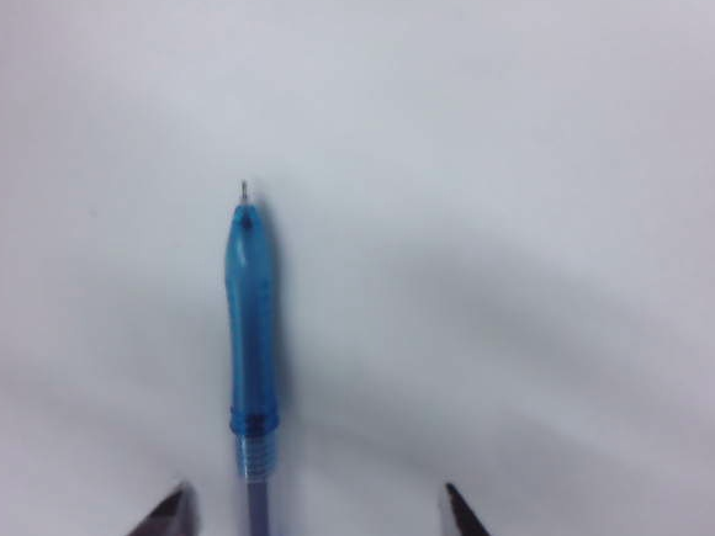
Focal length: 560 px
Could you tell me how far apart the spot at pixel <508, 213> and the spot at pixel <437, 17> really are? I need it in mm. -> Roughly 42 millimetres
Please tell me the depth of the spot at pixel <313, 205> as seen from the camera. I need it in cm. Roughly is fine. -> Roughly 12 centimetres
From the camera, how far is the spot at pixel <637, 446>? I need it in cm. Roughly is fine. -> Roughly 13 centimetres
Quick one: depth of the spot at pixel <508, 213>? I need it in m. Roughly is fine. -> Roughly 0.12 metres
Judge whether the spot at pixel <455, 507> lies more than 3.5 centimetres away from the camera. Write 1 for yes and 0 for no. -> 1
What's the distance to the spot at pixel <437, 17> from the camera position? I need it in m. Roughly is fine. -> Roughly 0.11 metres
